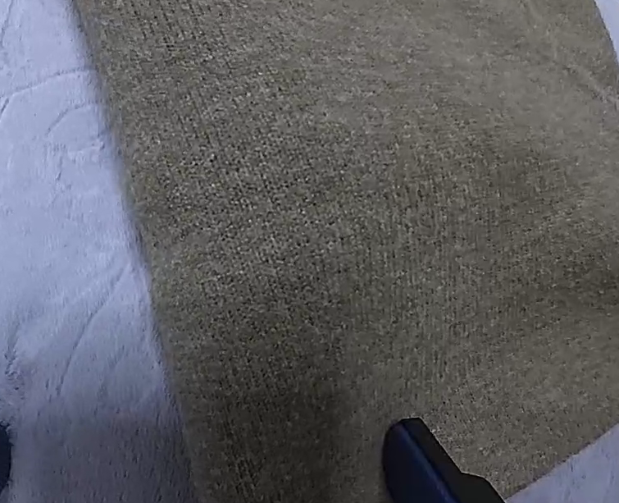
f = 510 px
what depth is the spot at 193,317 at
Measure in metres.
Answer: 0.111 m.
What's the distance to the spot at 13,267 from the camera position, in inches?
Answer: 4.0 in.
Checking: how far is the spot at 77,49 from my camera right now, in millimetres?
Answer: 125 mm.
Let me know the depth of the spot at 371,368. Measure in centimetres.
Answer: 12.0 cm.
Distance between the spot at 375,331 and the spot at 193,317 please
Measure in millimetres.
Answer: 44 mm.
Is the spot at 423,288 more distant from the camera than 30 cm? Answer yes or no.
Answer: No.
